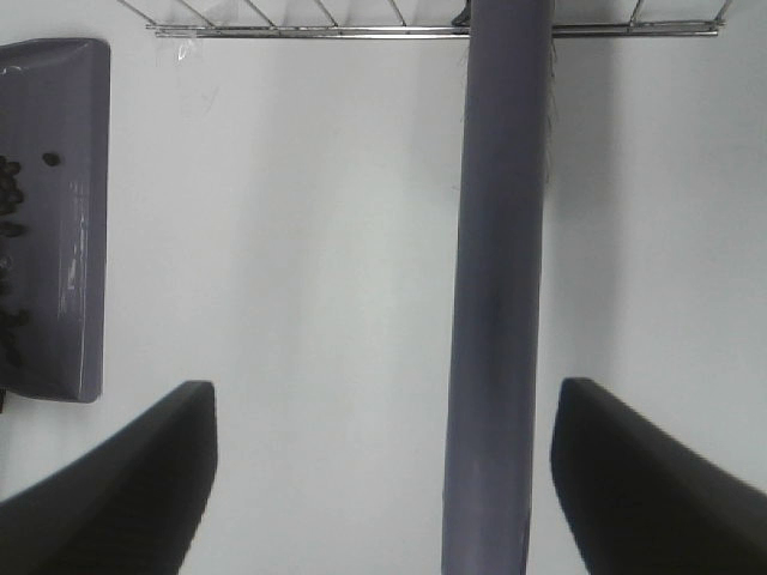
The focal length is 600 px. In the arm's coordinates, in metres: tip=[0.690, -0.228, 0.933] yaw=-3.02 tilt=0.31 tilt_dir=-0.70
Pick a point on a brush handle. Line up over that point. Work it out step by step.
Brush handle: pixel (499, 300)
Going straight down, the gripper lands at: (456, 274)
Gap right in the image ~ 0.023 m
Gap up in the image ~ 0.011 m (measured in the arm's xy plane; from this camera angle, the point appears below the landing spot)
Image right, in the arm's axes = (cos(yaw), sin(yaw)) = (cos(-3.02), sin(-3.02)) = (-0.993, -0.121)
Image up, in the arm's axes = (-sin(yaw), cos(yaw)) = (0.121, -0.993)
Move = gap right * image right + gap up * image up = 0.023 * (-0.993, -0.121) + 0.011 * (0.121, -0.993) = (-0.022, -0.014) m
Target = tip + move = (0.690, -0.228) + (-0.022, -0.014) = (0.668, -0.242) m
Distance to move = sqrt((-0.022)**2 + (-0.014)**2) = 0.026 m
Lined up before moving (within 0.02 m)? 0.026 >= 0.02, so no
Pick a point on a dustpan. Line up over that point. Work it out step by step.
Dustpan: pixel (61, 179)
Going straight down, the gripper lands at: (456, 274)
Gap right in the image ~ -0.247 m
Gap up in the image ~ 0.047 m
Image right, in the arm's axes = (cos(yaw), sin(yaw)) = (cos(-3.02), sin(-3.02)) = (-0.993, -0.121)
Image up, in the arm's axes = (-sin(yaw), cos(yaw)) = (0.121, -0.993)
Move = gap right * image right + gap up * image up = -0.247 * (-0.993, -0.121) + 0.047 * (0.121, -0.993) = (0.251, -0.017) m
Target = tip + move = (0.690, -0.228) + (0.251, -0.017) = (0.941, -0.245) m
Distance to move = sqrt(0.251**2 + (-0.017)**2) = 0.252 m
Lined up before moving (within 0.02 m)? 0.252 >= 0.02, so no
